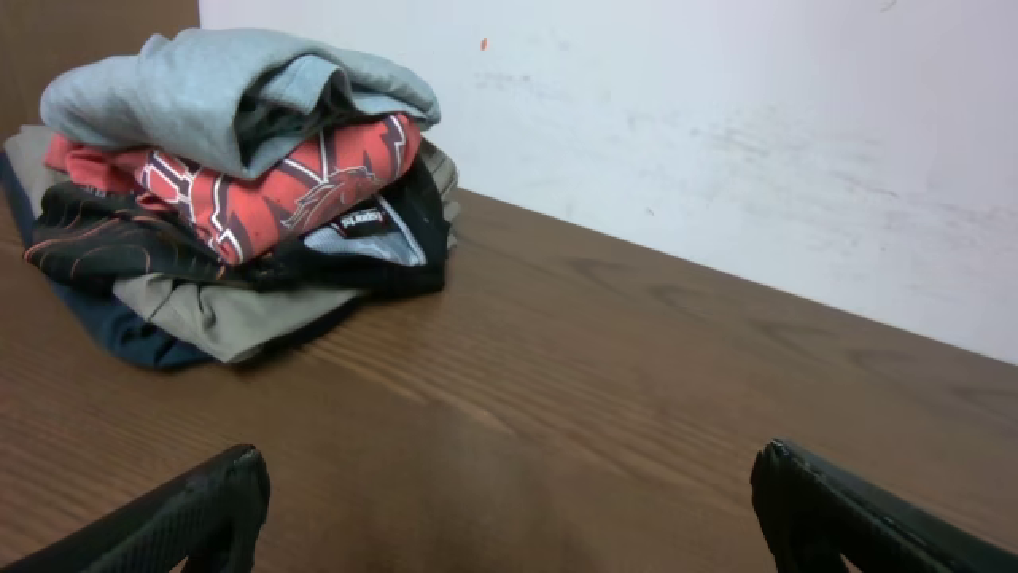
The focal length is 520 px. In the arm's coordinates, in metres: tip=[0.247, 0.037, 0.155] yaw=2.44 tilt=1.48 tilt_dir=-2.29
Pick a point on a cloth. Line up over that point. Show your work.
Cloth: pixel (225, 94)
Where the gripper would land: below the image
Offset right in the image: about -0.145 m
Offset up in the image: about 0.200 m
Image right, in the arm's axes = (cos(yaw), sin(yaw)) = (cos(2.44), sin(2.44)) = (-0.764, 0.645)
Image up, in the arm's axes = (-sin(yaw), cos(yaw)) = (-0.645, -0.764)
Move = offset right * image right + offset up * image up = -0.145 * (-0.764, 0.645) + 0.200 * (-0.645, -0.764) = (-0.018, -0.246) m
Target = tip + move = (0.247, 0.037) + (-0.018, -0.246) = (0.229, -0.209) m
Length of the move = sqrt((-0.018)^2 + (-0.246)^2) = 0.247 m
Already lined up (within 0.02 m)? 0.247 >= 0.02, so no
